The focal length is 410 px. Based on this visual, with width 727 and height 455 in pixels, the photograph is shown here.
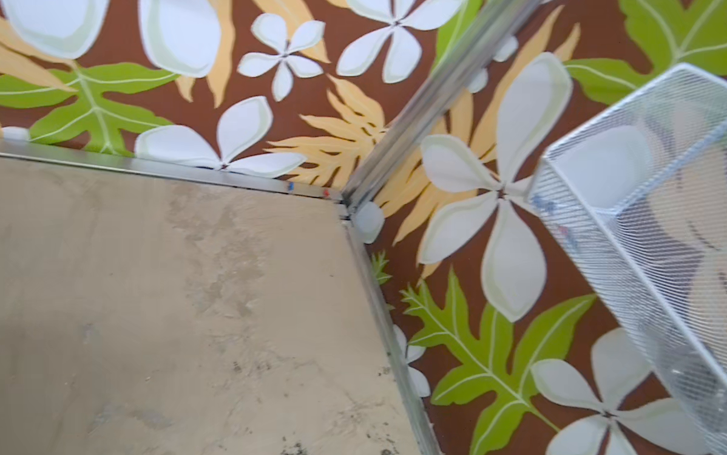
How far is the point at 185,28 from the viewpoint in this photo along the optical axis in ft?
1.284

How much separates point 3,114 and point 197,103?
0.196 metres

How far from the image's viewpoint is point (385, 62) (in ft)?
1.719

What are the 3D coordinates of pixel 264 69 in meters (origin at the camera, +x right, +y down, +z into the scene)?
(-0.114, -0.162, 0.461)

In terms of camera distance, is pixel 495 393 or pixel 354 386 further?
pixel 495 393

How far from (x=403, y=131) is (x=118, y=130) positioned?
37.1cm

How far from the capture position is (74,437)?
271 millimetres

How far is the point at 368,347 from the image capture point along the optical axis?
50.4 cm

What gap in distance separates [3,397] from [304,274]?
1.065ft

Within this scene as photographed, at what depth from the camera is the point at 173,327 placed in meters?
0.367

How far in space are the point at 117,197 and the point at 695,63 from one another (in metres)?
0.533

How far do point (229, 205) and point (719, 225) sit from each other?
17.96 inches

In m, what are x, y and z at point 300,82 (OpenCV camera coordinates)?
(-0.078, -0.158, 0.494)

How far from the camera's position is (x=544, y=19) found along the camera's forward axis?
1.637ft

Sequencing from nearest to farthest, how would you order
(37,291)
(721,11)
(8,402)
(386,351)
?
(8,402)
(37,291)
(721,11)
(386,351)

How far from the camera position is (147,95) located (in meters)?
0.425

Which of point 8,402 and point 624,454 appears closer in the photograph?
point 8,402

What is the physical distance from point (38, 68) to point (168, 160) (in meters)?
0.166

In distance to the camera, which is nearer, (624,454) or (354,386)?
(624,454)

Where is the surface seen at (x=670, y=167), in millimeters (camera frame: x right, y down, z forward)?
(244, -42, 388)

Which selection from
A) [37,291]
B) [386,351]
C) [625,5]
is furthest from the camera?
[386,351]

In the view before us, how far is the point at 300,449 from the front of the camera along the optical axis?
379 mm

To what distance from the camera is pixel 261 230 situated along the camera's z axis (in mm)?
506
